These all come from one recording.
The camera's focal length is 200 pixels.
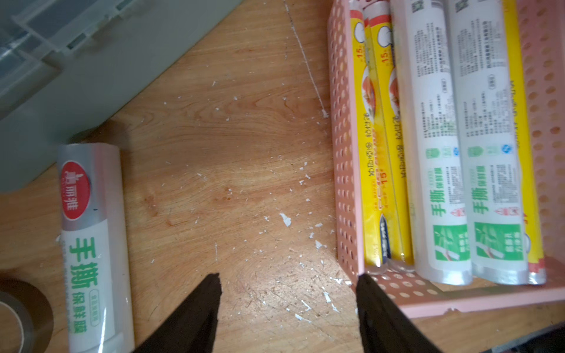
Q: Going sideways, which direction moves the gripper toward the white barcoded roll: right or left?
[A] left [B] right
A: B
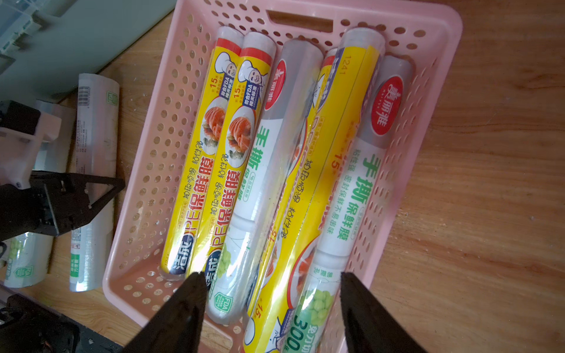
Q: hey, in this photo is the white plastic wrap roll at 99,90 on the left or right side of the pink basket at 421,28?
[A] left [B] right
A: A
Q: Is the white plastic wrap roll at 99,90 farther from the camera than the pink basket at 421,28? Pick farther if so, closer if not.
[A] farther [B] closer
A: A
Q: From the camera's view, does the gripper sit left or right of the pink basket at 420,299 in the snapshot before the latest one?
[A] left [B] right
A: A
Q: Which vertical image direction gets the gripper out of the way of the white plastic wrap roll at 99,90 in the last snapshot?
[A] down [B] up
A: A
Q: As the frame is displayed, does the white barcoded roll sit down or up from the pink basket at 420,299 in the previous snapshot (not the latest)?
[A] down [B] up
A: B
